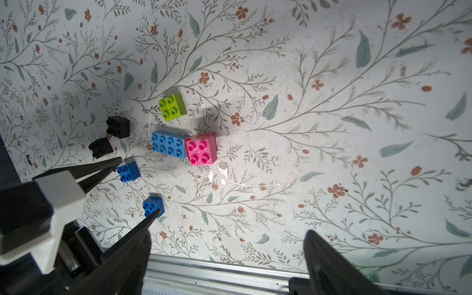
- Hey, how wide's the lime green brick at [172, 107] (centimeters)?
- 4 centimeters
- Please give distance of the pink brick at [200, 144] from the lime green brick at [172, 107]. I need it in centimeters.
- 9 centimeters
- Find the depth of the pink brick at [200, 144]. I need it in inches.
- 8 inches
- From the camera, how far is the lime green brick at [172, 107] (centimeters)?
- 25 centimeters
